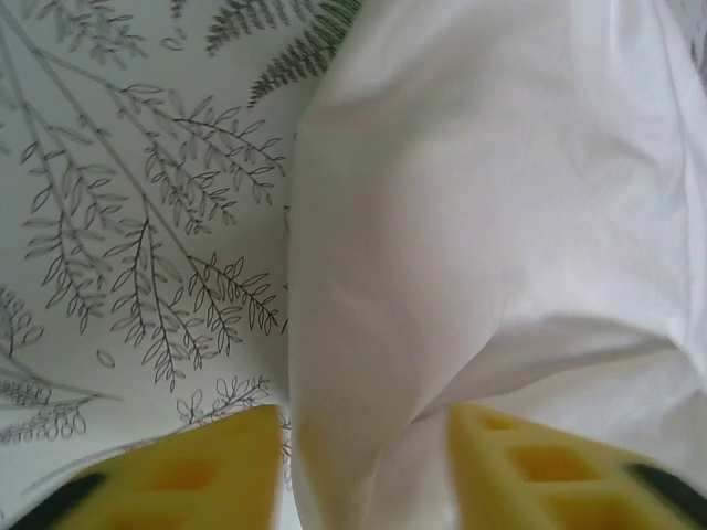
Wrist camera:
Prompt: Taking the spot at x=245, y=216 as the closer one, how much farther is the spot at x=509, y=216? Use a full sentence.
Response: Subtracting the depth of the spot at x=245, y=216 from that of the spot at x=509, y=216 gives 25 mm.

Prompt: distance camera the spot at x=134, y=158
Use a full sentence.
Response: In camera coordinates, the spot at x=134, y=158 has a depth of 116 mm.

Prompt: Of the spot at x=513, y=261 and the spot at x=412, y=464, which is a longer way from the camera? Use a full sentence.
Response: As for the spot at x=513, y=261 and the spot at x=412, y=464, the farther away is the spot at x=513, y=261.

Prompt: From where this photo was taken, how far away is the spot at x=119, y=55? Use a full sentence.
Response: The distance from the camera to the spot at x=119, y=55 is 114 mm.

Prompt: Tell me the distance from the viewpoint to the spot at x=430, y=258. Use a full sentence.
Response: The spot at x=430, y=258 lies at roughly 136 mm from the camera.

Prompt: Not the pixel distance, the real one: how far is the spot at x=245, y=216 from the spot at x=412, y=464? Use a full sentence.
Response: The Euclidean distance from the spot at x=245, y=216 to the spot at x=412, y=464 measures 88 mm.

